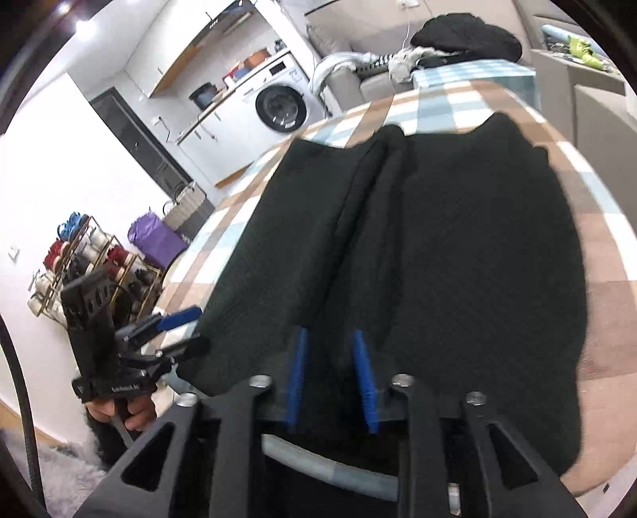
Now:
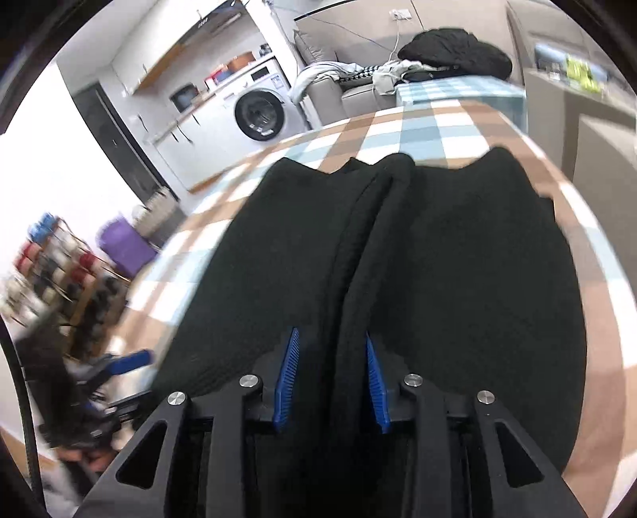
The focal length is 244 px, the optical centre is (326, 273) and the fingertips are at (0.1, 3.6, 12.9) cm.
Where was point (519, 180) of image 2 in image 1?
[515, 137]
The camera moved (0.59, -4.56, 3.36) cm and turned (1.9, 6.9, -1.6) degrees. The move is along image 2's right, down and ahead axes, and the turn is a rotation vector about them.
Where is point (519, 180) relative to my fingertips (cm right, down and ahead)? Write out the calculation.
Match in image 1: (515, 137)
Lens distortion: too large to triangulate
Depth by eye ≈ 15.4 cm
Right of the camera ≈ 17.2 cm
Down from the camera ≈ -8.3 cm
From the fingertips = (right, down, depth) − fingertips = (17.2, -8.3, 15.4) − (0.1, 3.6, 12.9) = (17.1, -11.9, 2.5) cm
Is that point where the fingertips would close? no
